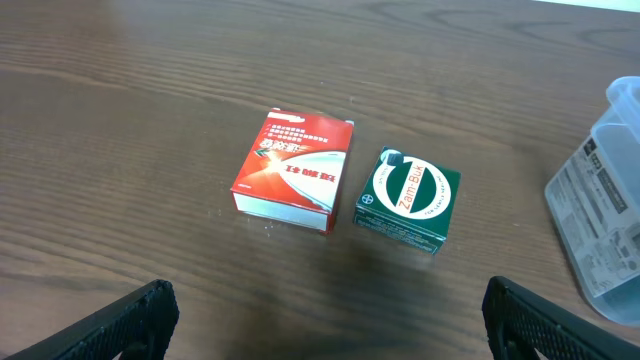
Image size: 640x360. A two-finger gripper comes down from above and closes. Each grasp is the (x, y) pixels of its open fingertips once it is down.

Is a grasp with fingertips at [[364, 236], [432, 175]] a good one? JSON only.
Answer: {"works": true}

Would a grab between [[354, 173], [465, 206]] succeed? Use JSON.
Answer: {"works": true}

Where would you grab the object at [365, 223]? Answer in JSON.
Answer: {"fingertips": [[353, 184], [458, 225]]}

